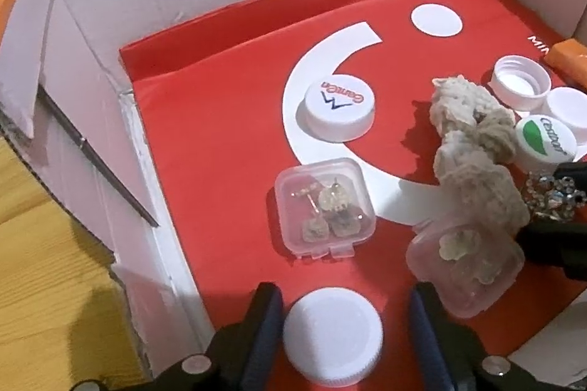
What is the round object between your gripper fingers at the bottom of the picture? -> A white bottle cap
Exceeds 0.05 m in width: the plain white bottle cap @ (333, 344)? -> No.
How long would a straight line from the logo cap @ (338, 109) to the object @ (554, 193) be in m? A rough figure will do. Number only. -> 0.09
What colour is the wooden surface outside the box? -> It's a yellowish light brown.
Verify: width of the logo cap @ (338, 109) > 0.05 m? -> No.
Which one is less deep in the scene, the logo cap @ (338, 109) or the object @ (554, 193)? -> object @ (554, 193)
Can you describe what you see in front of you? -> I'm looking into an open cardboard box with a red and white printed bottom, standing on a wooden surface. Inside are several bottle caps, two small clear plastic cases with little items in them, a clump of fuzzy off-white material and something silver and sparkly. My dark gripper fingers reach in from the bottom of the view.
